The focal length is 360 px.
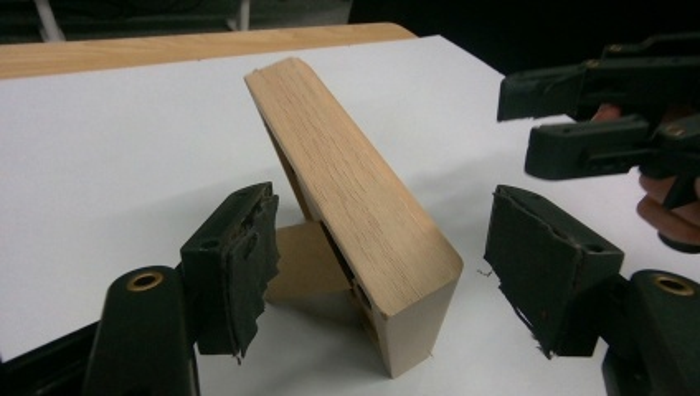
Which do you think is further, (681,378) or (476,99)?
(476,99)

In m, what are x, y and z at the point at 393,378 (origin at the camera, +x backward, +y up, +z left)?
(-0.192, -0.097, -0.023)

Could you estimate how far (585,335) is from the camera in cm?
7.3

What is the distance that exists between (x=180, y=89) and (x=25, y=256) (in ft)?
0.613

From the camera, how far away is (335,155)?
0.126 meters

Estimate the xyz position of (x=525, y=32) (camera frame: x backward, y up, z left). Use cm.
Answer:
(-78.8, 36.9, -38.9)

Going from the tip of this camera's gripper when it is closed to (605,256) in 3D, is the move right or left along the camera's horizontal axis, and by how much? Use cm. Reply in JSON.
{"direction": "right", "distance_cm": 3.8}

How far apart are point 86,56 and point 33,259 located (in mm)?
259

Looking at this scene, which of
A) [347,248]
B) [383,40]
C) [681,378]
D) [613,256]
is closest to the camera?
[681,378]

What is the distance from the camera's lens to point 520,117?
0.607ft

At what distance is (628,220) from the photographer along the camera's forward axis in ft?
1.171

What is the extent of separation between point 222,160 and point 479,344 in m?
0.221

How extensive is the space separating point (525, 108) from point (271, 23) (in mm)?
1967

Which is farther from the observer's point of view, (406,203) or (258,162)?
(258,162)

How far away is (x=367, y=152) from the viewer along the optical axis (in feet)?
0.416

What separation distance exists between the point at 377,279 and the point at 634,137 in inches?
4.86

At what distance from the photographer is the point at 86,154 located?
24.8cm

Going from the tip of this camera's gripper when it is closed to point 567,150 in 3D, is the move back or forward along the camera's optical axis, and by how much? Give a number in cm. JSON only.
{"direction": "forward", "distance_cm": 2.9}

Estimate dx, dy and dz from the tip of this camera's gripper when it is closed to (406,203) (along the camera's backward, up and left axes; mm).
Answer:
(-2, 6, -9)

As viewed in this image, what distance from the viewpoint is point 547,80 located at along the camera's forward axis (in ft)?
0.572

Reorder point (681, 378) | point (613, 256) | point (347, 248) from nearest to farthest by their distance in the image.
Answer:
point (681, 378)
point (613, 256)
point (347, 248)

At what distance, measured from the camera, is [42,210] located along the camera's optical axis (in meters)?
0.211

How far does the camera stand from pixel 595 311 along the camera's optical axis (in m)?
0.071

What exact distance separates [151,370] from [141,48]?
0.442 m

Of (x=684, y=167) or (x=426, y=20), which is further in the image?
(x=426, y=20)

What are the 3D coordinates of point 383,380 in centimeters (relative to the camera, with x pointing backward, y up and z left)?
(-19.1, -9.8, -1.8)

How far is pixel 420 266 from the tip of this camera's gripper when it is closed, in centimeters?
2.0
